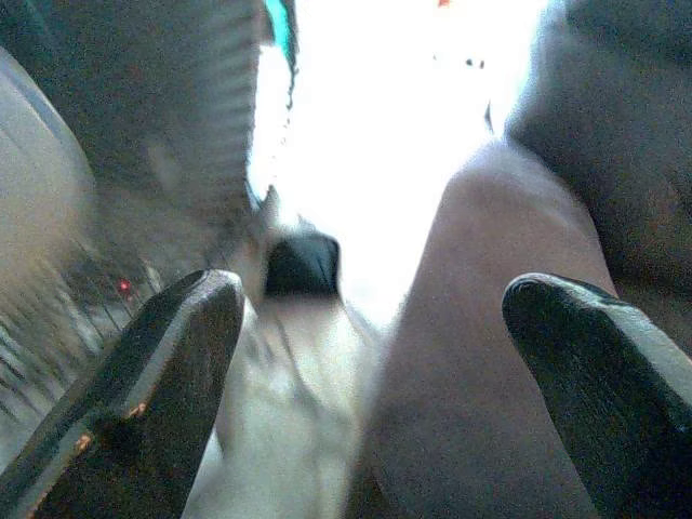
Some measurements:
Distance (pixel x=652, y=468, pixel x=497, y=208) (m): 0.48
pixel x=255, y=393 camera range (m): 0.90
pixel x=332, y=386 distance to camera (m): 0.93
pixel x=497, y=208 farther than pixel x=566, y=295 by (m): 0.43
